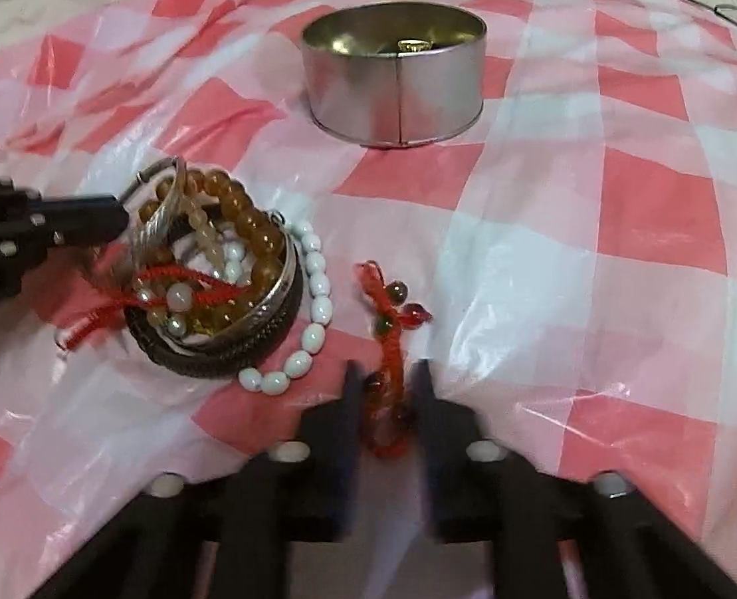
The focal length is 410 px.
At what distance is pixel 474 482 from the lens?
0.243 feet

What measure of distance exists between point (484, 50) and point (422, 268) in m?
0.117

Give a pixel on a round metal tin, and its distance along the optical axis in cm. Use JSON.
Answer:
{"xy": [395, 82], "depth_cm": 16.0}

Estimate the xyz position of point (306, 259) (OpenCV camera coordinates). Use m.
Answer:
(-0.023, -0.014, 0.148)

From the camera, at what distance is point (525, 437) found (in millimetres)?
108

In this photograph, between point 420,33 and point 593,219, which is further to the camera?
point 420,33

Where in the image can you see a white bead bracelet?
(314, 308)

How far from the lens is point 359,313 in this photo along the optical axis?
0.453 ft

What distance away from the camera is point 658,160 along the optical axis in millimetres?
142

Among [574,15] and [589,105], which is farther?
[574,15]

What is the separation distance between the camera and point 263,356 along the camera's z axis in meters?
0.132

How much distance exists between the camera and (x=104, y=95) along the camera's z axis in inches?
9.30

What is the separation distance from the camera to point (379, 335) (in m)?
0.131

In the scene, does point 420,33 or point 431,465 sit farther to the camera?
point 420,33

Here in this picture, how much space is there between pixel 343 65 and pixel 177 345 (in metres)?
0.134

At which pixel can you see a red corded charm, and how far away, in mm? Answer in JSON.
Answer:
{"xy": [387, 335], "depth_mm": 130}

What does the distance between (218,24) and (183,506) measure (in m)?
0.350

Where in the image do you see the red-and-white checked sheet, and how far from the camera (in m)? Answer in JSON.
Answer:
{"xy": [619, 242], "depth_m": 0.129}

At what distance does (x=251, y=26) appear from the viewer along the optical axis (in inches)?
9.98

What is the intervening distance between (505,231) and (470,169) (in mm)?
37

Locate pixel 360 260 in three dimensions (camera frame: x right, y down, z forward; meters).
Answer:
(-0.003, -0.014, 0.147)
